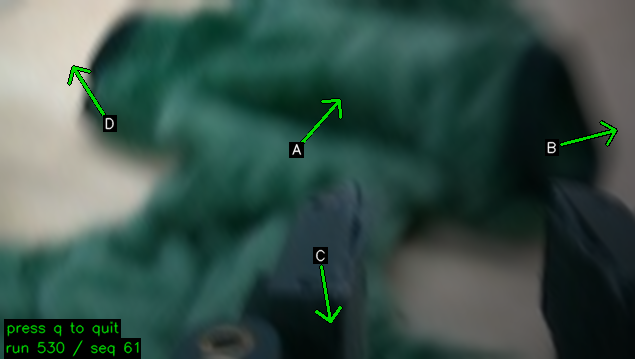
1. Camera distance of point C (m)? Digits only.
0.075
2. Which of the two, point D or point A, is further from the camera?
point D
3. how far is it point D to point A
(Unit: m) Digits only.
0.150
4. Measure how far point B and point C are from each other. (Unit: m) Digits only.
0.187
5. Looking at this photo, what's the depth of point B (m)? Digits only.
0.224
